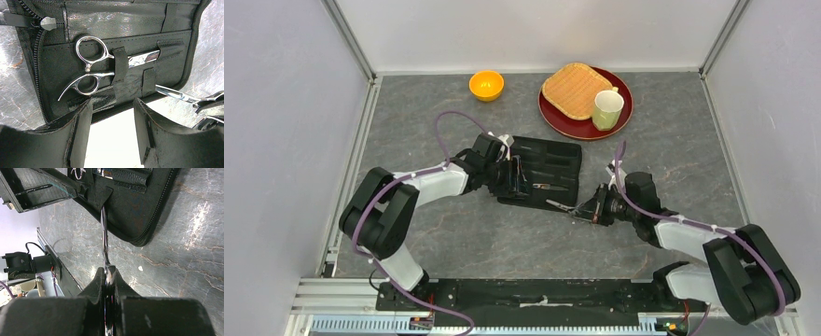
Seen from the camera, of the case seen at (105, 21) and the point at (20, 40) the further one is the case seen at (105, 21).
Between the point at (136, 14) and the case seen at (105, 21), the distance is 1.5 in.
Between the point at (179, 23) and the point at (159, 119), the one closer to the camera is the point at (159, 119).
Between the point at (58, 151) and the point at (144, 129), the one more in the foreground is the point at (58, 151).
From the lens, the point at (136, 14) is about 5.8 in away.
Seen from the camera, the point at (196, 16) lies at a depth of 7.6 in.
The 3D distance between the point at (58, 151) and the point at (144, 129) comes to 2.3 in.
